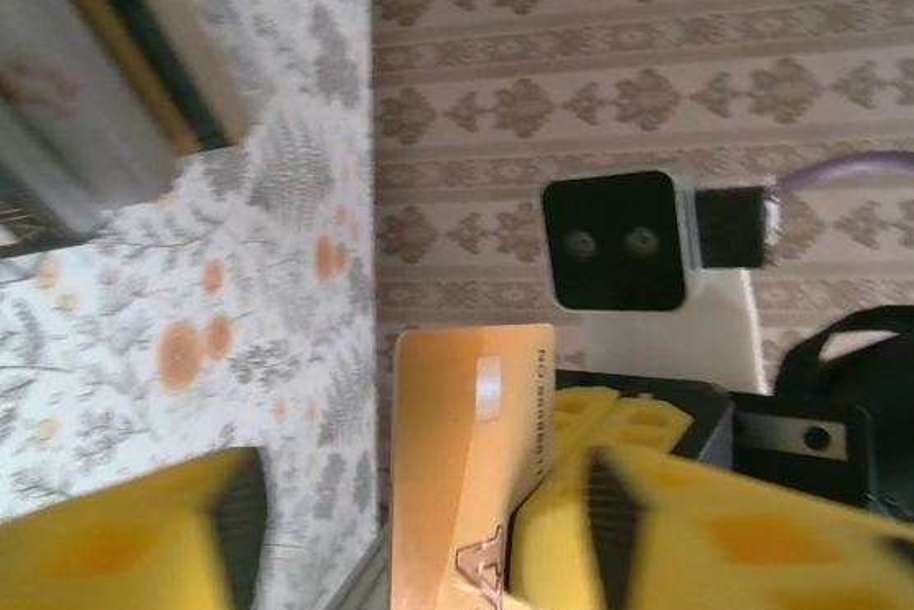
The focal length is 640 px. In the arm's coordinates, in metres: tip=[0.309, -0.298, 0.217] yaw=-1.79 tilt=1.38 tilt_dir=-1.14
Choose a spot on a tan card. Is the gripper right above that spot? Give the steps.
Tan card: pixel (461, 437)
Spot straight below the gripper: (420, 474)
Offset right in the image ≈ 0.008 m
Offset up in the image ≈ 0.004 m
Image right, in the arm's axes = (cos(yaw), sin(yaw)) = (cos(-1.79), sin(-1.79)) = (-0.217, -0.976)
Image up, in the arm's axes = (-sin(yaw), cos(yaw)) = (0.976, -0.217)
Move = offset right · image right + offset up · image up = 0.008 · (-0.217, -0.976) + 0.004 · (0.976, -0.217) = (0.002, -0.009) m
New position = tip + move = (0.309, -0.298) + (0.002, -0.009) = (0.311, -0.307) m
Distance to move = √(0.002² + (-0.009)²) = 0.009 m
Lined up (within 0.02 m)? 0.009 < 0.02, so yes
